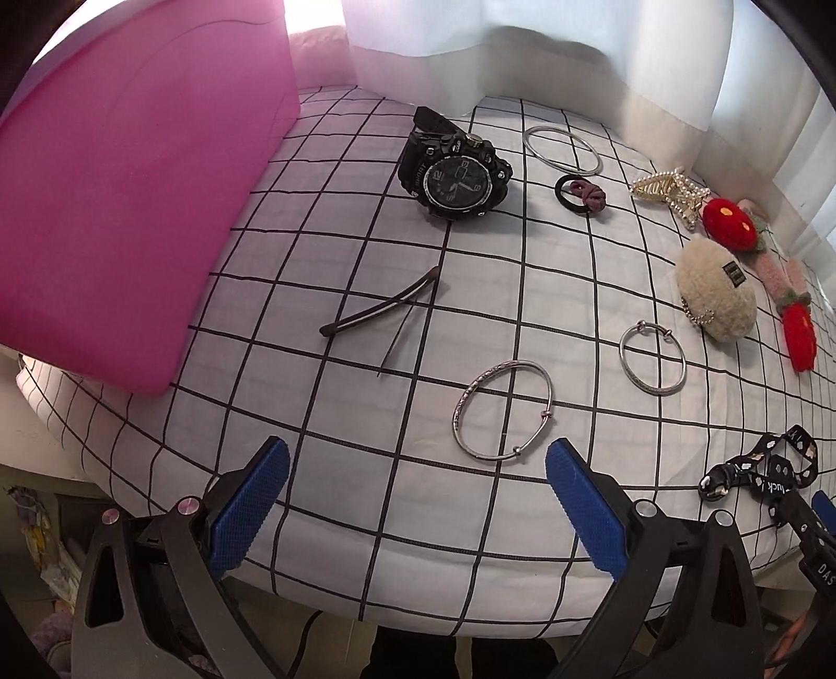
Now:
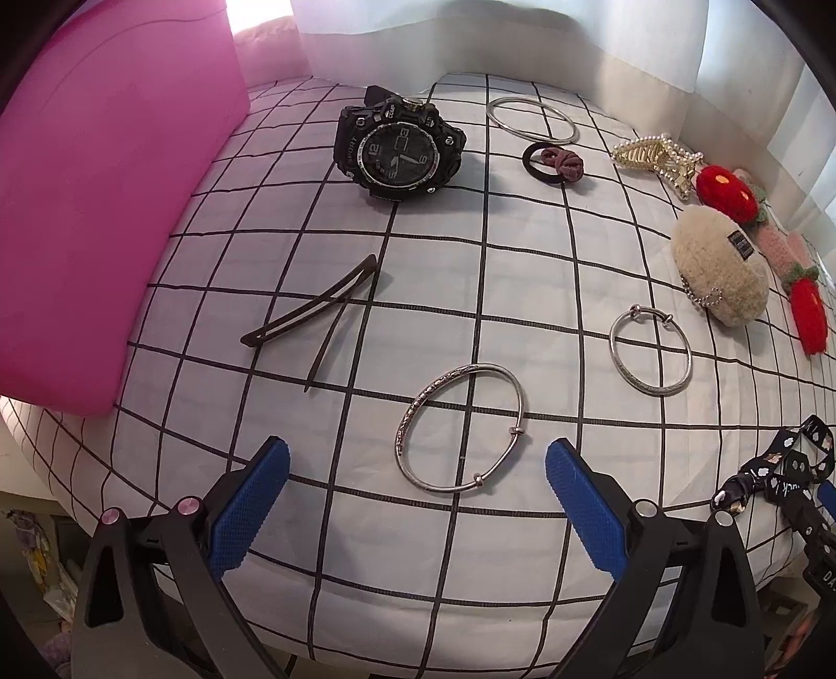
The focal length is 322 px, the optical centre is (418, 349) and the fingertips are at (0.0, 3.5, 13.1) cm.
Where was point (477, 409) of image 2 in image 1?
[517, 396]
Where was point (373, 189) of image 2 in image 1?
[432, 209]
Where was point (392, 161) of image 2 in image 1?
[451, 186]
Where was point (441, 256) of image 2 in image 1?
[488, 271]
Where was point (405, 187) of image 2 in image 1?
[460, 210]
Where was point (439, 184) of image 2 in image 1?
[487, 209]
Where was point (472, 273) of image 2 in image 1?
[513, 287]
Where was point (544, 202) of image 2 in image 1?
[571, 229]
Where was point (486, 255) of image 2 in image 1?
[525, 273]
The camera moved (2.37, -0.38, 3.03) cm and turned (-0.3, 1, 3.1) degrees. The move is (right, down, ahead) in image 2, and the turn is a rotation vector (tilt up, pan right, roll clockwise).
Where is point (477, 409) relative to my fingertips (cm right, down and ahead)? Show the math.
In image 1: (517, 396)
Lens distortion: too large to triangulate
Estimated depth ≈ 12.1 cm
Right of the camera = (x − centre x) × depth ÷ focal length = (477 − 418) × 12.1 ÷ 322 = 2.2 cm
Down from the camera = (y − centre y) × depth ÷ focal length = (409 − 349) × 12.1 ÷ 322 = 2.3 cm
Offset = (right, down, depth) − fingertips = (2.2, 2.3, 12.1) − (0.0, 3.5, 13.1) = (2.2, -1.2, -1.0) cm
Between the fingers? maybe
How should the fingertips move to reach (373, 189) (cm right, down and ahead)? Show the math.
In image 1: (432, 209)
Lens distortion: too large to triangulate
Estimated depth ≈ 14.8 cm
Right of the camera ≈ -2.3 cm
Down from the camera ≈ -8.1 cm
Offset = (right, down, depth) − fingertips = (-2.3, -8.1, 14.8) − (0.0, 3.5, 13.1) = (-2.3, -11.6, 1.7) cm
Between the fingers? no
